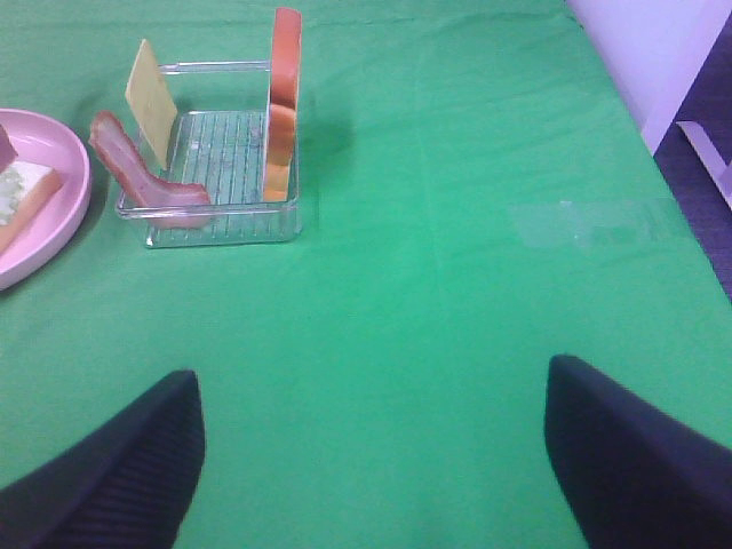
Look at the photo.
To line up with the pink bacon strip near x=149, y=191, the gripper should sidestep left.
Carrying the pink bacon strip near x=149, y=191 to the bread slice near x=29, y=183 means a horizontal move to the left in the frame.
